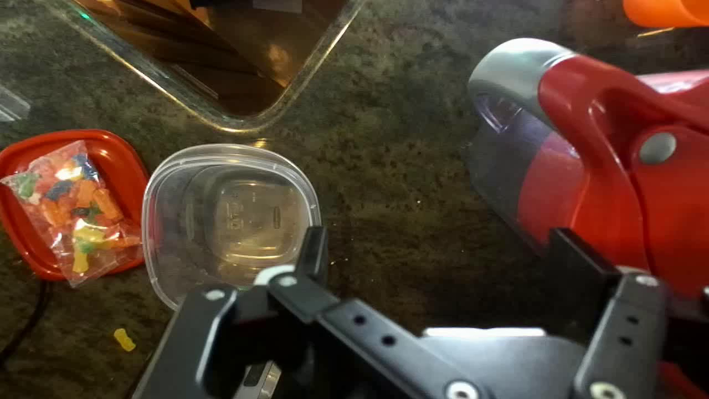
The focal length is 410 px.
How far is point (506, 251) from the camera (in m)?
0.455
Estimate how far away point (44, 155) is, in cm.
40.1
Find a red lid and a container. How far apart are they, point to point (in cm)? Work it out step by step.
Red lid: pixel (112, 154), depth ~ 41.9 cm
Container: pixel (232, 209), depth ~ 44.0 cm
Gap across the image ~ 13.1 cm
Depth gap = 44.0 - 41.9 = 2.1 cm
Distance = sqrt(gap across the image**2 + depth gap**2) = sqrt(13.1**2 + 2.1**2) = 13.3 cm
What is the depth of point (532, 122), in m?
0.282
